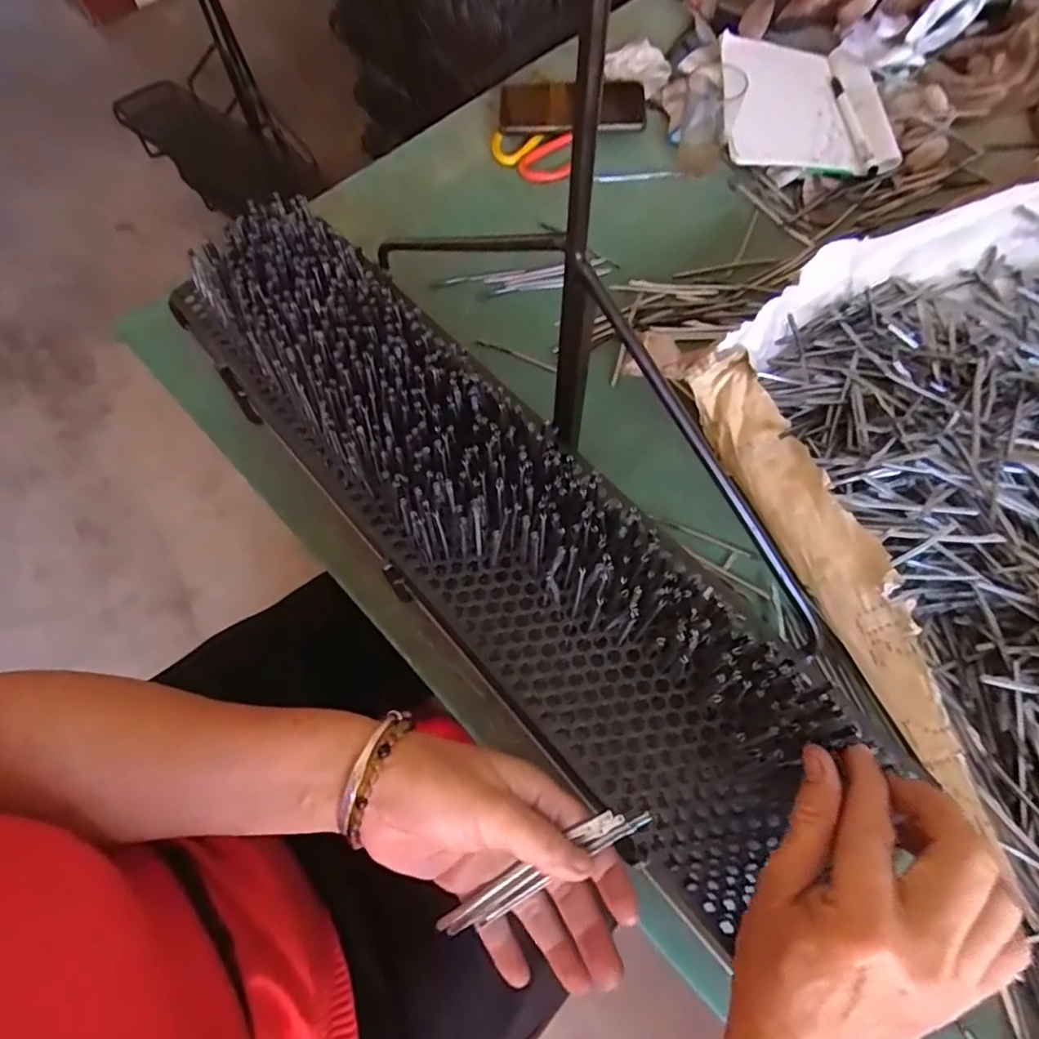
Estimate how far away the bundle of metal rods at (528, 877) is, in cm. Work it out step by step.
Edges: (447, 934), (645, 811)
Physical size across the view ≈ 11.7 cm
Apparent size = √((645 - 447)² + (934 - 811)²) = 233 px
Focal length ≈ 600 px
Distance = focal length · physical size / apparent size = 600 · 11.7 / 233 = 30.1 cm
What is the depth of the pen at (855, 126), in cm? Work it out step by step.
Edges: (833, 74), (872, 174)
Physical size across the view ≈ 11.6 cm
Apparent size = √((872 - 833)² + (174 - 74)²) = 107 px
Distance = focal length · physical size / apparent size = 600 · 11.6 / 107 = 65.0 cm
